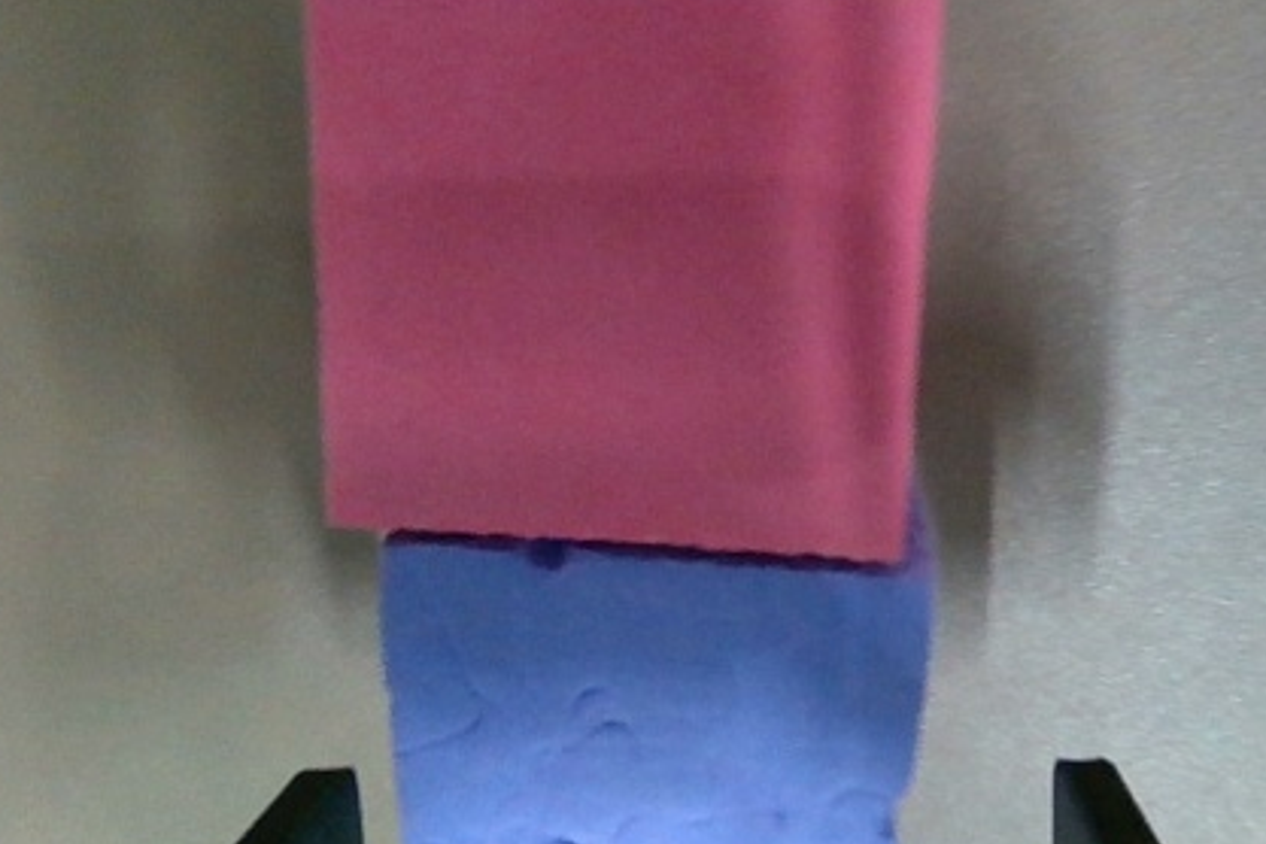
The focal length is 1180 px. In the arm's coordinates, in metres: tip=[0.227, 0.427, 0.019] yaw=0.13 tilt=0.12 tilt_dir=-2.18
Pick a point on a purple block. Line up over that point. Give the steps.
Purple block: pixel (657, 818)
Spot straight below the gripper: (710, 778)
Offset right in the picture ≈ -0.001 m
Offset up in the picture ≈ 0.015 m (measured in the arm's xy plane; from this camera angle, the point appears below the landing spot)
Picture right, in the arm's axes = (cos(yaw), sin(yaw)) = (cos(0.13), sin(0.13)) = (0.992, 0.130)
Picture up, in the arm's axes = (-sin(yaw), cos(yaw)) = (-0.130, 0.992)
Move = offset right * picture right + offset up * picture up = -0.001 * (0.992, 0.130) + 0.015 * (-0.130, 0.992) = (-0.003, 0.015) m
Target = tip + move = (0.227, 0.427) + (-0.003, 0.015) = (0.224, 0.442) m
Distance to move = sqrt((-0.003)^2 + 0.015^2) = 0.015 m
Lined up already (within 0.02 m)? 0.015 < 0.02, so yes
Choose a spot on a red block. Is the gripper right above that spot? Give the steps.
Red block: pixel (620, 271)
Spot straight below the gripper: (710, 778)
Offset right in the picture ≈ -0.001 m
Offset up in the picture ≈ 0.077 m
Picture right, in the arm's axes = (cos(yaw), sin(yaw)) = (cos(0.13), sin(0.13)) = (0.992, 0.130)
Picture up, in the arm's axes = (-sin(yaw), cos(yaw)) = (-0.130, 0.992)
Move = offset right * picture right + offset up * picture up = -0.001 * (0.992, 0.130) + 0.077 * (-0.130, 0.992) = (-0.011, 0.076) m
Target = tip + move = (0.227, 0.427) + (-0.011, 0.076) = (0.216, 0.503) m
Distance to move = sqrt((-0.011)^2 + 0.076^2) = 0.077 m
Lined up (within 0.02 m)? 0.077 >= 0.02, so no
